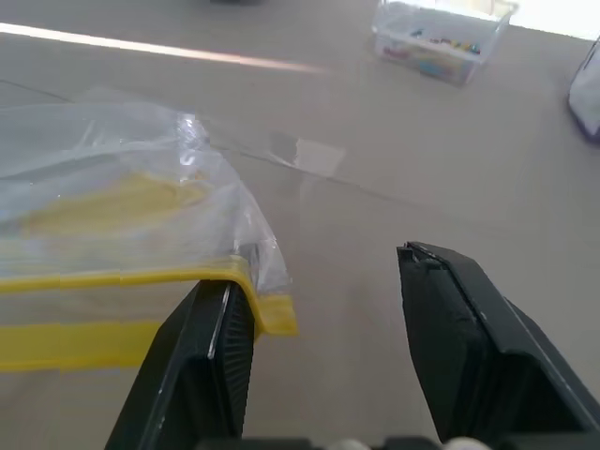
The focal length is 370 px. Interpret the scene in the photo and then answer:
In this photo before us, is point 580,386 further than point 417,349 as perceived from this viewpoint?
No

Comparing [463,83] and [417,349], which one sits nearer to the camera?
[417,349]

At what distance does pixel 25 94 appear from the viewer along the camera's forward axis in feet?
0.767

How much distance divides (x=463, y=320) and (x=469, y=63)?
309 millimetres

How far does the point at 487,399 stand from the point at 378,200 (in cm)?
13.8

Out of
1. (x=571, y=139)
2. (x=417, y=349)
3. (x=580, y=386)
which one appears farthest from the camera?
(x=571, y=139)

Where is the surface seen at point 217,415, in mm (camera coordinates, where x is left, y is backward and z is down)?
(14, -67, 35)

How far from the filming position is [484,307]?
65 millimetres

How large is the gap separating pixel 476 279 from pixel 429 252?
14mm

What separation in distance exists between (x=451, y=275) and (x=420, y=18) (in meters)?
0.353

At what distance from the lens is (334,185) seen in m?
0.200

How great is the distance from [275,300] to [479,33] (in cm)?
35.5

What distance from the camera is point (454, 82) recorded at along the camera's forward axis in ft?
1.032

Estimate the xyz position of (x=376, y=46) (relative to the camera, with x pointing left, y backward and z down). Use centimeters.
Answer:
(-7.4, -34.0, -16.5)

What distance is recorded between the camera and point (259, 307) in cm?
8.3

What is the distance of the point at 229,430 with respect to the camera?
0.068 meters

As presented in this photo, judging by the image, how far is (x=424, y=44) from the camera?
316 millimetres

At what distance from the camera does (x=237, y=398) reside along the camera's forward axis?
0.070 meters

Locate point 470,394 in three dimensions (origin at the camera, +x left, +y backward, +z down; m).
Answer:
(-0.031, -0.064, 0.030)

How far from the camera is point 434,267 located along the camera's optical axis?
7.9cm

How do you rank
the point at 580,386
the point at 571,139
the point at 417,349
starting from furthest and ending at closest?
1. the point at 571,139
2. the point at 417,349
3. the point at 580,386

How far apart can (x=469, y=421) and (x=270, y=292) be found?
4.8 cm
